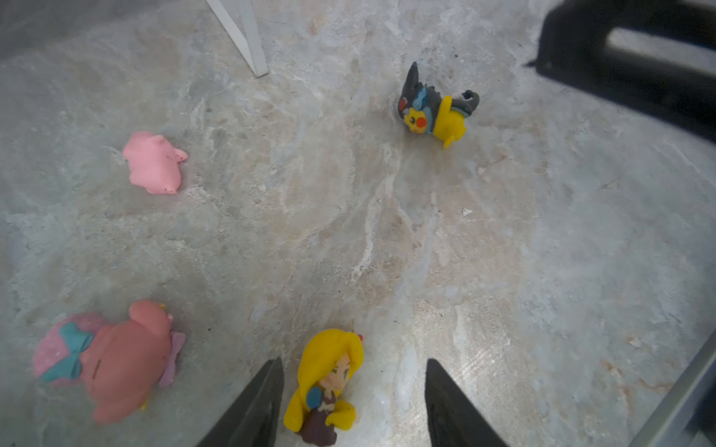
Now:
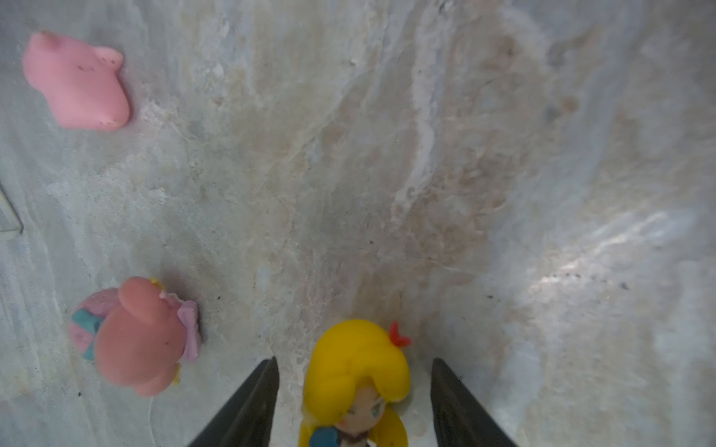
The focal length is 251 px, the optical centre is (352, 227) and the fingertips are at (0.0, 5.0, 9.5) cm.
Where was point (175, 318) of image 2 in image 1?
[170, 340]
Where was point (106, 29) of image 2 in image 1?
[178, 139]
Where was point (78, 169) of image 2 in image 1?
[79, 210]
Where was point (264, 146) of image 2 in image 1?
[282, 231]
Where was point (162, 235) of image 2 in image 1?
[164, 275]
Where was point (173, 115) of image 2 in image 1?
[216, 199]
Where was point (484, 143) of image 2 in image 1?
[392, 252]
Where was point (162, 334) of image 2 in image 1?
[163, 348]
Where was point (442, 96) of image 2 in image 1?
[377, 230]
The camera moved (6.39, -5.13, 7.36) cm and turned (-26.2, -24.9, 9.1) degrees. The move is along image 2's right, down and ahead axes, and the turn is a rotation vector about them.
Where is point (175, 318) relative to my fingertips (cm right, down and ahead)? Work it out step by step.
Same point in image 1: (170, 340)
Lens distortion: small
Corrected for the turn = (170, 340) rotated by (26.2, 24.9, -9.1) degrees = (319, 223)
Disparity in x = 319 - 175 = 144 px
Pixels from centre = 319 - 352 = -33 px
Depth = (focal length * move right - pixels from centre * move ahead) / disparity = (251 * 6.39 - (-33) * 7.36) / 144 = (1603.89 - (-242.88)) / 144 = 1846.77 / 144 = 12.8 cm
Right of the camera ~ -9.1 cm
Down from the camera ~ 4.4 cm
From the fingertips = (right, down, depth) - fingertips = (-9.1, 4.4, 12.8) - (0.0, 5.0, 9.5) = (-9.1, -0.6, 3.3) cm
Between the fingers? no
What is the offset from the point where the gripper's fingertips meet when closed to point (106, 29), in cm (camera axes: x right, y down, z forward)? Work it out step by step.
Same point in image 1: (178, 139)
Lens distortion: small
Corrected for the turn = (178, 139) rotated by (26.2, 24.9, -9.1) degrees = (265, 38)
Disparity in x = 265 - 106 = 159 px
Pixels from centre = 265 - 352 = -87 px
Depth = (focal length * move right - pixels from centre * move ahead) / disparity = (251 * 6.39 - (-87) * 7.36) / 159 = (1603.89 - (-640.32)) / 159 = 2244.21 / 159 = 14.1 cm
Right of the camera ~ -13.9 cm
Down from the camera ~ -10.5 cm
From the fingertips = (right, down, depth) - fingertips = (-13.9, -10.5, 14.1) - (0.0, 5.0, 9.5) = (-13.9, -15.5, 4.6) cm
Between the fingers? no
